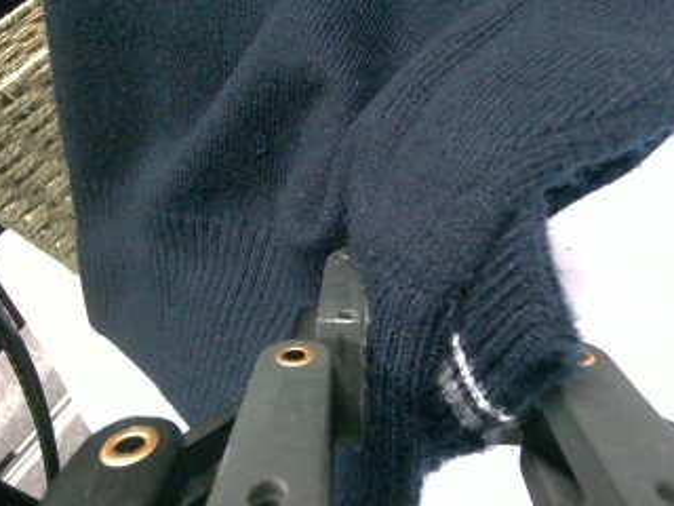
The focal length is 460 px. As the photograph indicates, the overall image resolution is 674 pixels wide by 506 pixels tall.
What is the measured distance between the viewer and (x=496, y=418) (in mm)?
70

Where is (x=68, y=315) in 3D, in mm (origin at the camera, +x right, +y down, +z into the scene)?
(-185, 43, 326)

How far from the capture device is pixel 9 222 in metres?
0.306

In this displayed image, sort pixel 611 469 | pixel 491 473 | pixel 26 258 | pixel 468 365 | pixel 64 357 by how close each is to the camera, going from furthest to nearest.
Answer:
pixel 26 258 → pixel 64 357 → pixel 491 473 → pixel 468 365 → pixel 611 469

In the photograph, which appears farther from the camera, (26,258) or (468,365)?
(26,258)

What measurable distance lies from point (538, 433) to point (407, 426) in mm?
22

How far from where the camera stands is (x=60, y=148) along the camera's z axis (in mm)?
310

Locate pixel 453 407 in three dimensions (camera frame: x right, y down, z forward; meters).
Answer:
(0.019, 0.026, 0.074)

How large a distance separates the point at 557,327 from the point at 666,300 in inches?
4.84

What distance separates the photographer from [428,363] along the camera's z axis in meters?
0.076

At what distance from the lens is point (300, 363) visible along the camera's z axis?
73mm

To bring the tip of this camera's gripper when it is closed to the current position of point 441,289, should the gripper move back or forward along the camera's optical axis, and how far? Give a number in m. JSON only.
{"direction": "back", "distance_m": 0.037}

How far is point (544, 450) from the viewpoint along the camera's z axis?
66 mm

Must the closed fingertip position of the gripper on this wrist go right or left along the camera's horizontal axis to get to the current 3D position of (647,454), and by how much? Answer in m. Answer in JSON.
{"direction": "right", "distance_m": 0.021}

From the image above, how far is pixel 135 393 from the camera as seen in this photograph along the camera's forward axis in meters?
0.252

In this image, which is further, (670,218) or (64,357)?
(64,357)

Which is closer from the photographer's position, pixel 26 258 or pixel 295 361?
pixel 295 361

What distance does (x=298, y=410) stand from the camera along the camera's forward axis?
62 millimetres

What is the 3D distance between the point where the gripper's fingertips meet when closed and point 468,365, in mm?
41

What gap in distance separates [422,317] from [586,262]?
13.2 centimetres

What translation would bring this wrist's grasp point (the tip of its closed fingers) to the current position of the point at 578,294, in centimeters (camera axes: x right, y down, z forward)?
(7.7, 1.0, 6.0)

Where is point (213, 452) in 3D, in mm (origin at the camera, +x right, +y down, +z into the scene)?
(-18, 30, 69)

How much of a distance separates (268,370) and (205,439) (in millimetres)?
13

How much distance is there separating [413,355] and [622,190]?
16.2cm

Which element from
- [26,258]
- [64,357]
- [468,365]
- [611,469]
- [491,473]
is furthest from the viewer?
[26,258]

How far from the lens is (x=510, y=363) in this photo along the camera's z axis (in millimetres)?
68
